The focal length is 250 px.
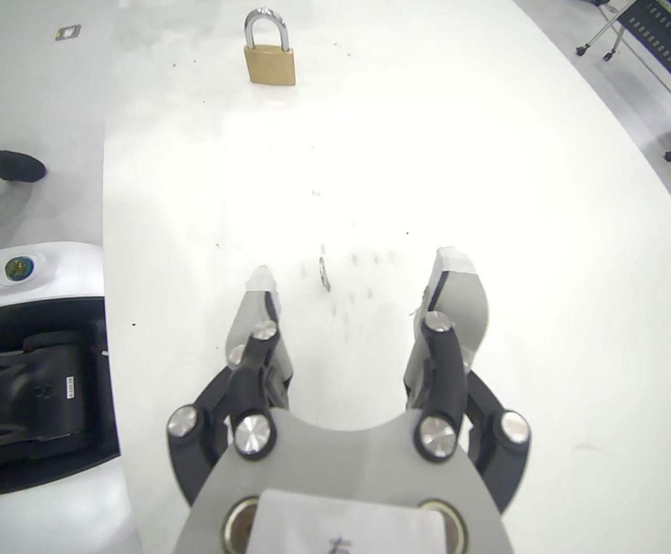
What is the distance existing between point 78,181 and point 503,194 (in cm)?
132.6

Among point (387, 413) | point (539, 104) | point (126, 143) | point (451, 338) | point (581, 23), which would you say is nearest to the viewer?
point (451, 338)

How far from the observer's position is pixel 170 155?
215 millimetres

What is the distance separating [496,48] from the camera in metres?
0.32

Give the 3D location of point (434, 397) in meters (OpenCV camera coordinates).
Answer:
(0.026, 0.035, 0.066)

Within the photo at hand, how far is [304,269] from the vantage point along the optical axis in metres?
0.19

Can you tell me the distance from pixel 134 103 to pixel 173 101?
0.132 feet

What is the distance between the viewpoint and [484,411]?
0.235 ft

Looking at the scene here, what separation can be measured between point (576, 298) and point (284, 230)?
0.810ft

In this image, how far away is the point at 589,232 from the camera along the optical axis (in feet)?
0.74

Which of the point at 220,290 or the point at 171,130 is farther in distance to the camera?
the point at 171,130

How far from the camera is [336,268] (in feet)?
0.62

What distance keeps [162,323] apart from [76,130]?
4.489 ft

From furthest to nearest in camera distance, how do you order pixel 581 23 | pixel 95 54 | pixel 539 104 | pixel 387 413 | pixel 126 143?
pixel 581 23
pixel 95 54
pixel 539 104
pixel 126 143
pixel 387 413

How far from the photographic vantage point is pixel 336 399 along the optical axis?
16.0cm

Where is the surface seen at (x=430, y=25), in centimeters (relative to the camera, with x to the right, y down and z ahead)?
(12.3, -31.5, 31.6)

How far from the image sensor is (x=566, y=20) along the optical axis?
192.8 centimetres

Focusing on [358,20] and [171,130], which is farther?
[358,20]

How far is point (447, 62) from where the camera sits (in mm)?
291

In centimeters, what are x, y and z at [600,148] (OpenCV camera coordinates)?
(30.4, -13.2, 27.0)

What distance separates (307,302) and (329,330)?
0.03 meters

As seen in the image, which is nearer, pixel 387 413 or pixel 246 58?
pixel 387 413

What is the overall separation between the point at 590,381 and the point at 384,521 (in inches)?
9.22
